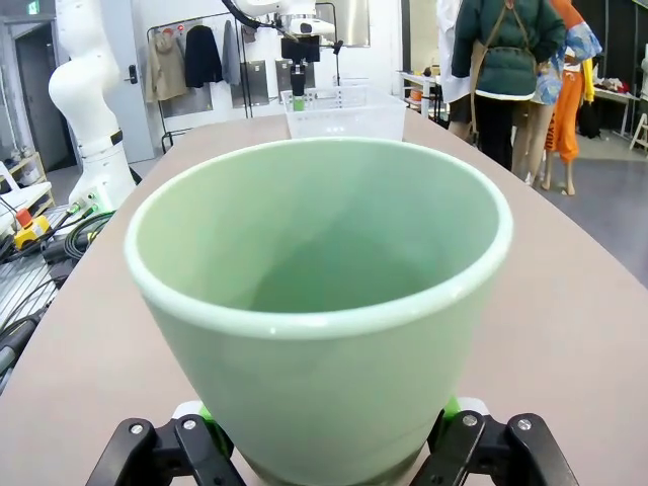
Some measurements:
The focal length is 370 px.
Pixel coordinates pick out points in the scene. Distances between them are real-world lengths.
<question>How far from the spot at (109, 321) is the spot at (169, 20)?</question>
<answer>About 3984 millimetres</answer>
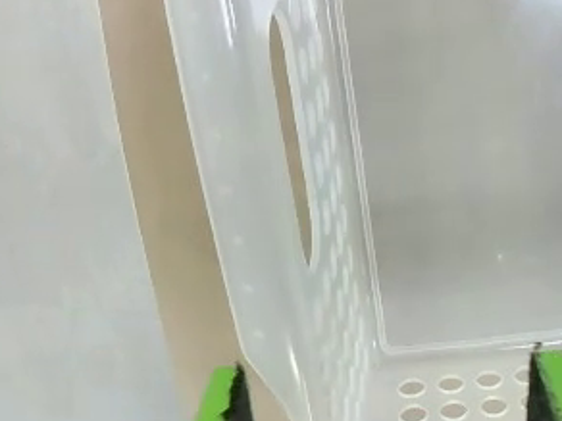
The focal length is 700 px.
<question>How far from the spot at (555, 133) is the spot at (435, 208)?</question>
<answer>About 40 millimetres</answer>
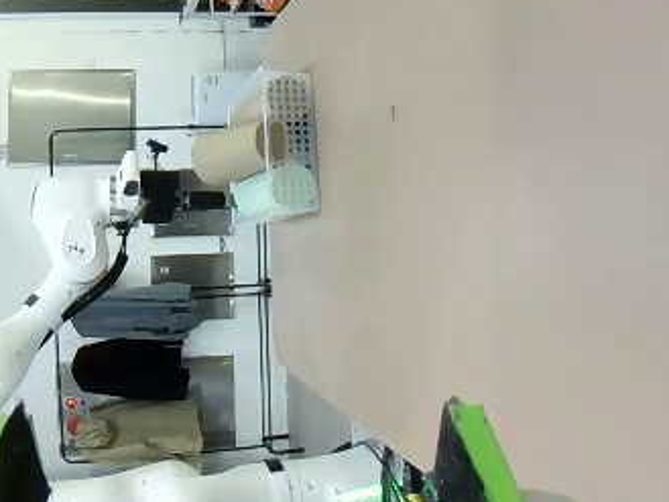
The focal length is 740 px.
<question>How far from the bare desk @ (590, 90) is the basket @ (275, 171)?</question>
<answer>About 575 millimetres</answer>
